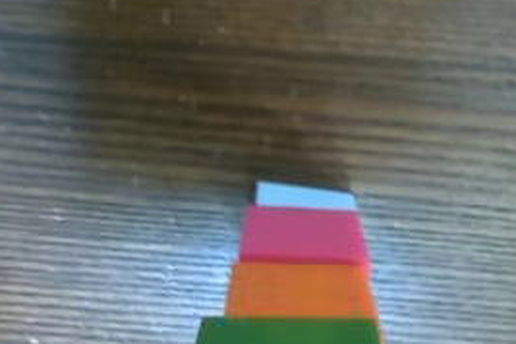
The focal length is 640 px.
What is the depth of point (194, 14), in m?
0.155
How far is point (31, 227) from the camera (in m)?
0.175
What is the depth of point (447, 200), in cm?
17.3
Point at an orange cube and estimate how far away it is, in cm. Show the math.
Position in the image: (306, 290)
Edges: (229, 288), (372, 292)
Size in the image = √((372 - 229)² + (292 - 288)²) = 143 px
Physical size ≈ 2.5 cm
Distance = focal length × physical size / size in the image = 640 × 2.5 / 143 = 11.2 cm
